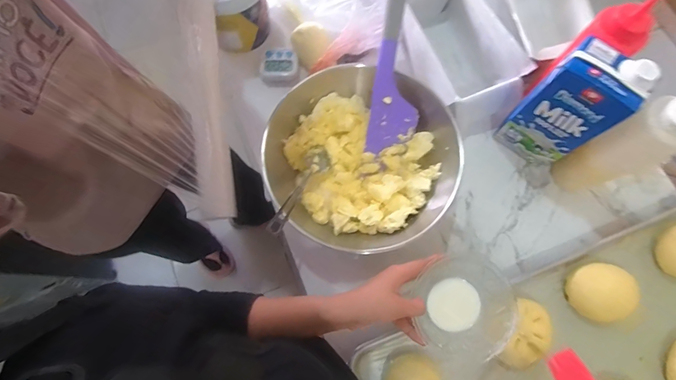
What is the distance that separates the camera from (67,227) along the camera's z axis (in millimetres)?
547

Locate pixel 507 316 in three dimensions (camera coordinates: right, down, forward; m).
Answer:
(0.197, 0.148, 0.417)

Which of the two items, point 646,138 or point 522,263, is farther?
point 522,263

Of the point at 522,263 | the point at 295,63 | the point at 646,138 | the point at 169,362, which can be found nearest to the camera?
the point at 169,362

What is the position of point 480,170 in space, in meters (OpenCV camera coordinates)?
(0.229, -0.031, 0.574)

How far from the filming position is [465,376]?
1.587 ft

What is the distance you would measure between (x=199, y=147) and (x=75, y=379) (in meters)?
0.304

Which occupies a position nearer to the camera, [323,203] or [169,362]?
[169,362]

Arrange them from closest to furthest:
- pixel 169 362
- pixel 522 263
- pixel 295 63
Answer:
pixel 169 362 < pixel 522 263 < pixel 295 63

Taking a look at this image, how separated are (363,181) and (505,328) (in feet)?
0.865

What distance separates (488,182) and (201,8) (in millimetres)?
478

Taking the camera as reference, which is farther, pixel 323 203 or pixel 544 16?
pixel 544 16

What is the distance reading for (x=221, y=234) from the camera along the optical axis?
1.314 metres

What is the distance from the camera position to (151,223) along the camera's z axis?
730mm

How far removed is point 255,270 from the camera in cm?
131.4

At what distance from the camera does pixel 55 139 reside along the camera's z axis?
0.443 metres

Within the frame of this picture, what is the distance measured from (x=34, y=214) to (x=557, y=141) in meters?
0.732

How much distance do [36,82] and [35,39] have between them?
4.9cm

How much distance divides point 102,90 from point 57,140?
0.088 metres

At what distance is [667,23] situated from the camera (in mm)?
1522

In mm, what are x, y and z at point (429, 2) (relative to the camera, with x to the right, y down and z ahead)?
(152, -313, 596)

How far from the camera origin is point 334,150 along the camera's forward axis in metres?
0.530

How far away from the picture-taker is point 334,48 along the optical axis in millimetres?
555
